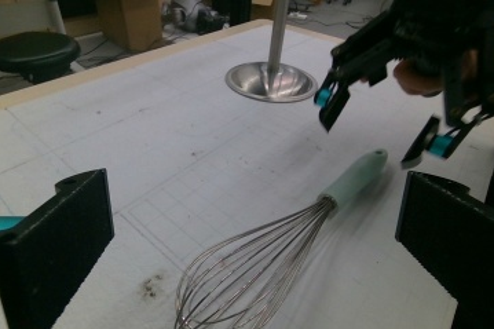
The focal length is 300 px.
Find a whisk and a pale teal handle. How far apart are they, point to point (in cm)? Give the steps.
Whisk: at (237, 280), depth ≈ 22.3 cm
Pale teal handle: at (365, 170), depth ≈ 29.3 cm
Gap across the image ≈ 15.2 cm
Depth gap = 29.3 - 22.3 = 7.0 cm
Straight-line distance = sqrt(gap across the image^2 + depth gap^2) = sqrt(15.2^2 + 7.0^2) = 16.7 cm
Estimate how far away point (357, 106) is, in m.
0.44
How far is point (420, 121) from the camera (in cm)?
41.1
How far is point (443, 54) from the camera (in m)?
0.22
